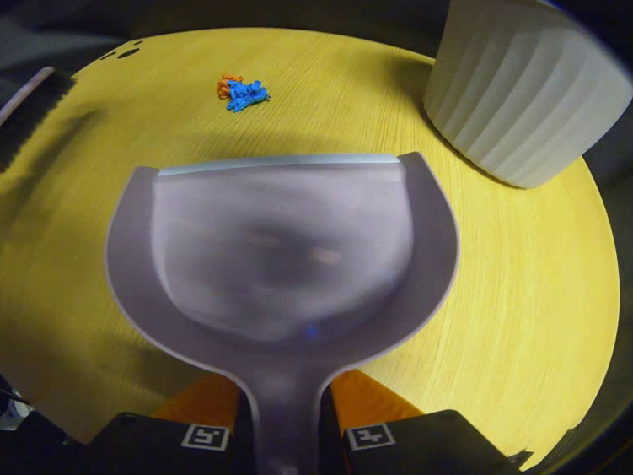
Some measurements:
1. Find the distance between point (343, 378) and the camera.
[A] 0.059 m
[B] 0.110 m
B
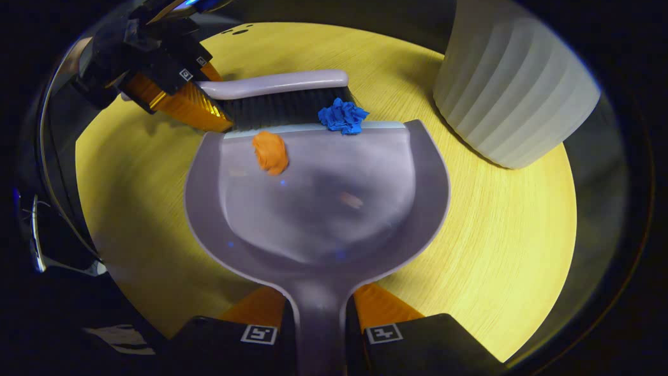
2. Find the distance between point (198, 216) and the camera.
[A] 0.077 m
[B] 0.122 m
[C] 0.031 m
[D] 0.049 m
B
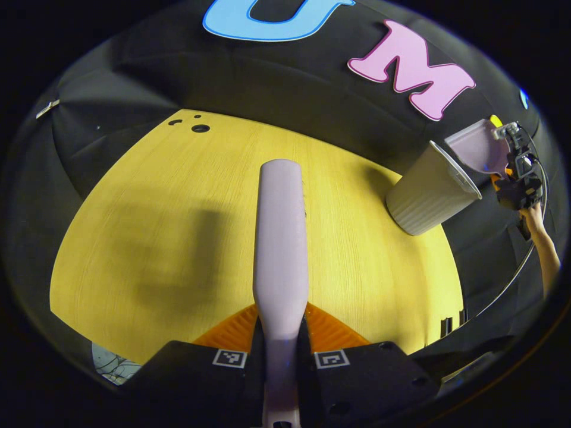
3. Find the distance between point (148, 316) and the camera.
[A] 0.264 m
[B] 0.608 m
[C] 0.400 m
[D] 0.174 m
D
